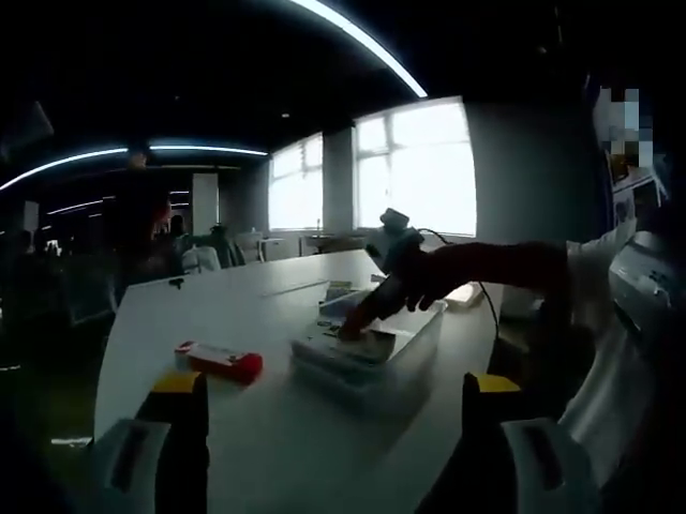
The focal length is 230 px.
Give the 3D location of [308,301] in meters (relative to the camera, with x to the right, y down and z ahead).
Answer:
(-0.087, 0.076, 0.595)

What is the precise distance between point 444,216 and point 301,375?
2.597m

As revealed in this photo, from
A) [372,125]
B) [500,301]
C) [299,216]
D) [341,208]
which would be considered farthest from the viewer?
[299,216]

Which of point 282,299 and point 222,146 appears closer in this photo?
point 282,299

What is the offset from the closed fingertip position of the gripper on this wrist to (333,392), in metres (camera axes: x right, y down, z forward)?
(-0.006, 0.096, 0.128)

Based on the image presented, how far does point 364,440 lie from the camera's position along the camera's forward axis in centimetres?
17.6

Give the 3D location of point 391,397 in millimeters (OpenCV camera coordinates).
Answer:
(61, 150, 238)

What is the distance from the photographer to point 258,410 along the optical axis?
8.32 inches

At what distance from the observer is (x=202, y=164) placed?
4.377 meters

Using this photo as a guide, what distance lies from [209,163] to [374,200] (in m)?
4.350

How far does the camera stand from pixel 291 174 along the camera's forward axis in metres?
4.356

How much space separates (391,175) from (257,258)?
2.503 meters

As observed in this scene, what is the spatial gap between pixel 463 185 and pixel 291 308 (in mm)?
2451

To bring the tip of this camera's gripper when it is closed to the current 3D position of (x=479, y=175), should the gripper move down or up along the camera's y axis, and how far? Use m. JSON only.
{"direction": "up", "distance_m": 1.116}

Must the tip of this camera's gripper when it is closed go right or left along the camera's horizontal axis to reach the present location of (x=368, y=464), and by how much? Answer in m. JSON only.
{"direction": "right", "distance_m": 0.027}

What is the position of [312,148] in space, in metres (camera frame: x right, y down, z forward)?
(-0.535, -2.342, 3.802)

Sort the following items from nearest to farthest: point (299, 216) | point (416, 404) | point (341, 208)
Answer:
point (416, 404) < point (341, 208) < point (299, 216)

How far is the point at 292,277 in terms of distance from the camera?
0.872 m

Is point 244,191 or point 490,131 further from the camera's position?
point 244,191

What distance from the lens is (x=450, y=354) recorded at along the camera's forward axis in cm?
31.9

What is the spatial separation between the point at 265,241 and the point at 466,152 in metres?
3.324

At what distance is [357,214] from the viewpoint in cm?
332.9

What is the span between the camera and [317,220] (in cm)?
398.0

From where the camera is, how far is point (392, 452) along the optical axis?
15.8 centimetres

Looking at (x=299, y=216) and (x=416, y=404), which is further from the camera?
(x=299, y=216)

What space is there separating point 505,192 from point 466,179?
47.9cm

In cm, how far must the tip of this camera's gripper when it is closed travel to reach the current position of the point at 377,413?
14.4
